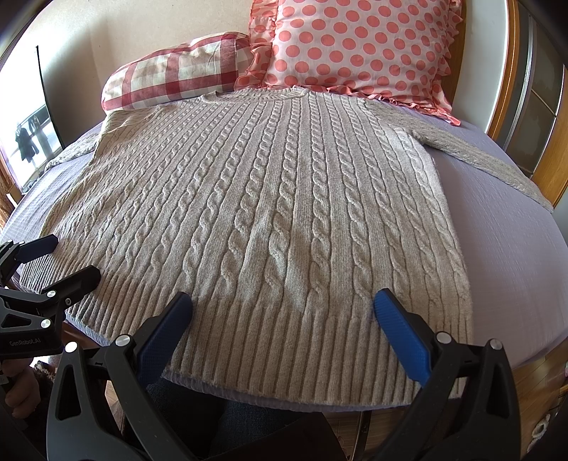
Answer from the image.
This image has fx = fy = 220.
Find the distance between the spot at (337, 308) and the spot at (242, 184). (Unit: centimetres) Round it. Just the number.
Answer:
13
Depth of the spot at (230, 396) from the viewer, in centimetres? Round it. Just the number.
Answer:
9
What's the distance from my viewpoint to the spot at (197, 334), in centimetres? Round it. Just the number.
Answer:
11
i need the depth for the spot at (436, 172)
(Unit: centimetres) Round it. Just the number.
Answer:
20
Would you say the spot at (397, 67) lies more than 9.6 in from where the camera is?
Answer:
Yes
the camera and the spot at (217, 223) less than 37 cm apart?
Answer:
Yes
